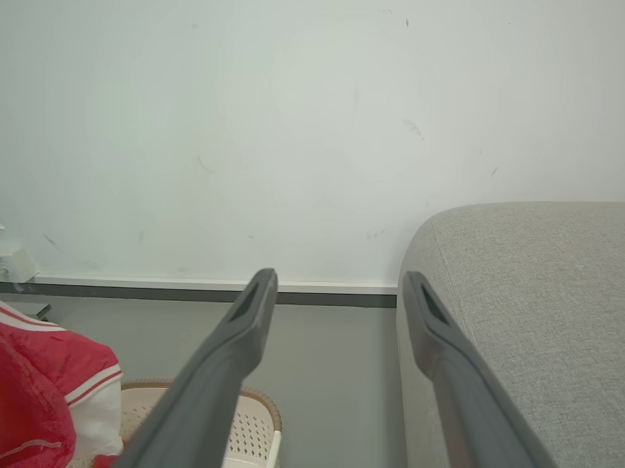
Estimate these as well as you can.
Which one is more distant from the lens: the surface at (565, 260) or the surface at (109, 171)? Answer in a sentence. Measured from the camera, the farther of the surface at (565, 260) and the surface at (109, 171) is the surface at (109, 171).
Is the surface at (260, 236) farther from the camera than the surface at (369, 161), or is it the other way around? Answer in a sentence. Checking the surface at (260, 236) against the surface at (369, 161), the farther from the camera turns out to be the surface at (260, 236).
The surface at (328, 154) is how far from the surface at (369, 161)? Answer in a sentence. Going straight from the surface at (369, 161) to the surface at (328, 154) covers 8.1 centimetres.
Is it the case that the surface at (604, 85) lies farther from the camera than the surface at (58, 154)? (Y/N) N
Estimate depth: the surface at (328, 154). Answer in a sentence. From the viewpoint of this photo, the surface at (328, 154) is 63.3 centimetres away.
